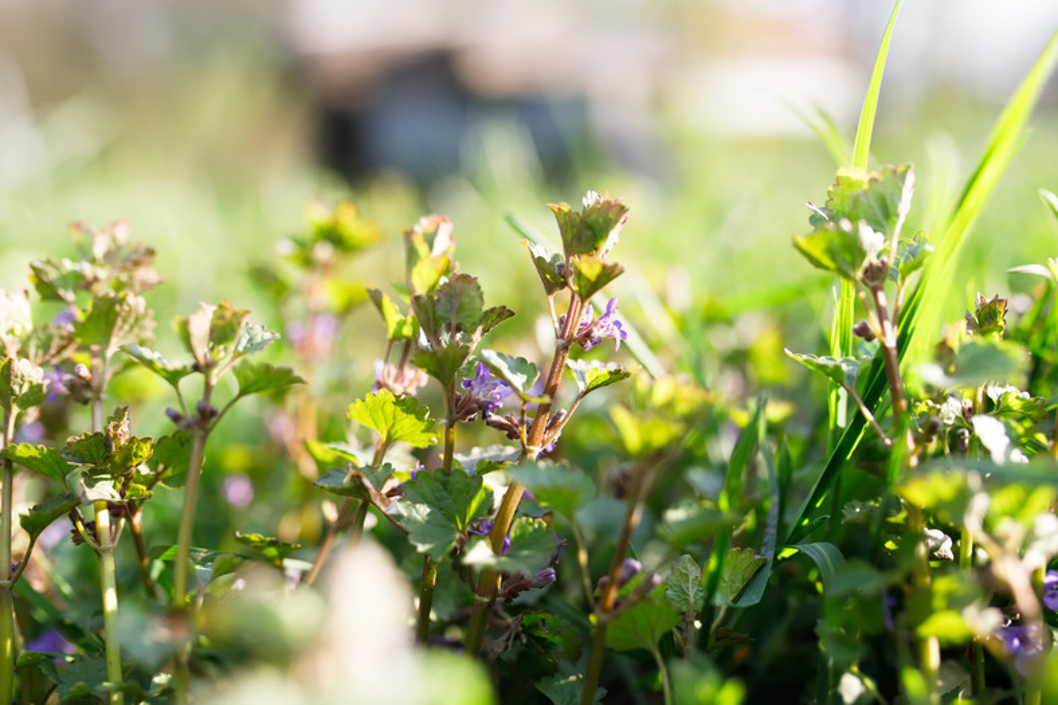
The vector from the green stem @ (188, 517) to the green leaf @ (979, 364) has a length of 15.8 centimeters.
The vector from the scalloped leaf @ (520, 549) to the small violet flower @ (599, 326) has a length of 5.2 centimeters.
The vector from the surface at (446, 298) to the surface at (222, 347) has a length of 4.8 centimeters.
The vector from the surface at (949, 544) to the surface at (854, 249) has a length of 6.9 centimeters.
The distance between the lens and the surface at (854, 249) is 21.4 centimeters.
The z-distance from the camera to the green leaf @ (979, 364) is 20.6 centimeters.
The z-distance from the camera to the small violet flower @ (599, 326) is 24.4 centimeters.
